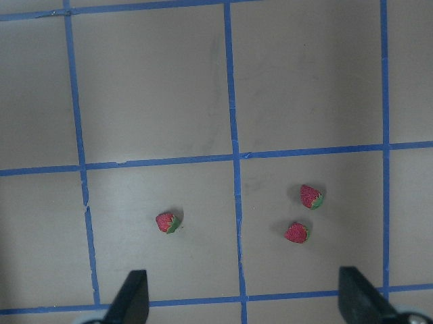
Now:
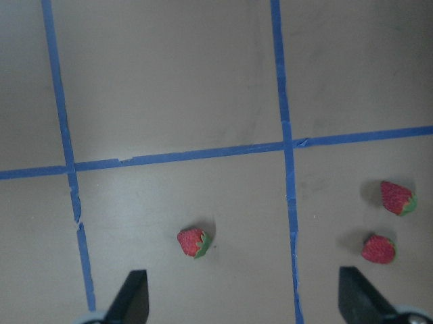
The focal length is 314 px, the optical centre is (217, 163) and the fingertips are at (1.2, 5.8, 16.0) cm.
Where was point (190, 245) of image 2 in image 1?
[164, 224]
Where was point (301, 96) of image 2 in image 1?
[246, 122]
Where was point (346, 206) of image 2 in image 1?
[276, 201]
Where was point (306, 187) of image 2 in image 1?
[248, 187]
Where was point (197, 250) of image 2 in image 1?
[168, 227]
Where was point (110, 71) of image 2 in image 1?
[113, 100]
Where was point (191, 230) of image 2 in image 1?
[165, 214]
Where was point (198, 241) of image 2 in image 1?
[169, 221]
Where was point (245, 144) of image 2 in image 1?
[206, 155]
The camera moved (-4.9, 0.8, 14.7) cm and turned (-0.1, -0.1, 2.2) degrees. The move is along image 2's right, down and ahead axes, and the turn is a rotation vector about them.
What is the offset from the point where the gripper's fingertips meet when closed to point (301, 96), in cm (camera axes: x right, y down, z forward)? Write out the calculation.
Match in image 1: (246, 122)
Lens distortion: small
Corrected for the turn = (246, 122) rotated by (0.1, 0.1, -2.2) degrees = (245, 120)
Shift in x = 245 - 301 = -56 px
Pixels from centre = 245 - 217 = 28 px
Depth = (focal length * move right - pixels from centre * move ahead) / shift = (314 * (-4.9) - 28 * 14.7) / (-56) = (-1538.6 - 411.6) / (-56) = -1950.2 / (-56) = 34.8 cm
Right of the camera = (x - centre x) * depth / focal length = (301 - 217) * 34.8 / 314 = 9.3 cm
Down from the camera = (y - centre y) * depth / focal length = (96 - 163) * 34.8 / 314 = -7.4 cm
From the fingertips = (right, down, depth) - fingertips = (9.3, -7.4, 34.8) - (1.2, 5.8, 16.0) = (8.1, -13.2, 18.8) cm
Between the fingers? no
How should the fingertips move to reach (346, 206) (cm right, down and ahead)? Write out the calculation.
Match in image 1: (276, 201)
Lens distortion: small
Corrected for the turn = (276, 201) rotated by (0.1, 0.1, -2.2) degrees = (278, 198)
Shift in x = 278 - 346 = -68 px
Pixels from centre = 278 - 217 = 61 px
Depth = (focal length * move right - pixels from centre * move ahead) / shift = (314 * (-4.9) - 61 * 14.7) / (-68) = (-1538.6 - 896.7) / (-68) = -2435.3 / (-68) = 35.8 cm
Right of the camera = (x - centre x) * depth / focal length = (346 - 217) * 35.8 / 314 = 14.7 cm
Down from the camera = (y - centre y) * depth / focal length = (206 - 163) * 35.8 / 314 = 4.9 cm
From the fingertips = (right, down, depth) - fingertips = (14.7, 4.9, 35.8) - (1.2, 5.8, 16.0) = (13.5, -0.9, 19.8) cm
Between the fingers? no
